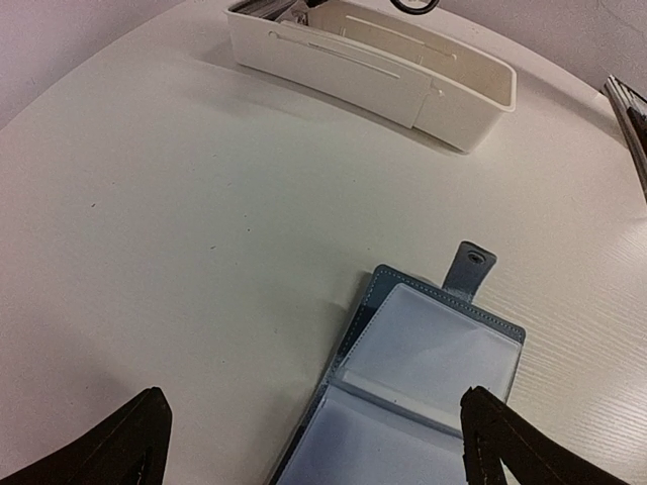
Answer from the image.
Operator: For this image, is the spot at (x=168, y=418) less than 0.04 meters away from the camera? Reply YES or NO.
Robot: NO
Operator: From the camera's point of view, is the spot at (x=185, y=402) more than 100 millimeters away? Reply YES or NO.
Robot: YES
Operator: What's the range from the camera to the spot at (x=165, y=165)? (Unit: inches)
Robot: The depth is 9.4 inches.
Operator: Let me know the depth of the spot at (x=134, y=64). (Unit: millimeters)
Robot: Its depth is about 310 millimeters.
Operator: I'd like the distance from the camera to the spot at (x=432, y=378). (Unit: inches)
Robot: 6.7 inches or so.
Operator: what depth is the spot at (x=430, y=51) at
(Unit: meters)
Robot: Depth: 0.303 meters.
